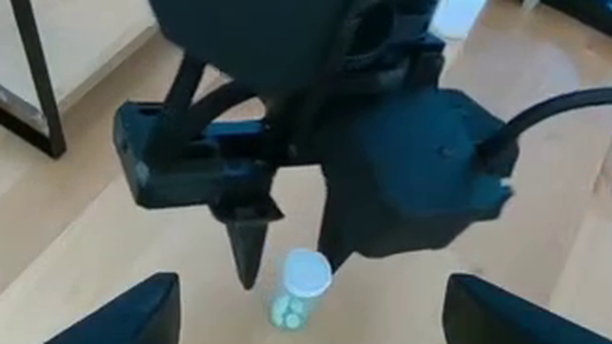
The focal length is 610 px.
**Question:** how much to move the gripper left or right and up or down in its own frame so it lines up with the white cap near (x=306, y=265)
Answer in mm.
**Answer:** 16 millimetres to the right, then 82 millimetres down.

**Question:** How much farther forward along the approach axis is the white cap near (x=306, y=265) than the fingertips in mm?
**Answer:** 190 millimetres.

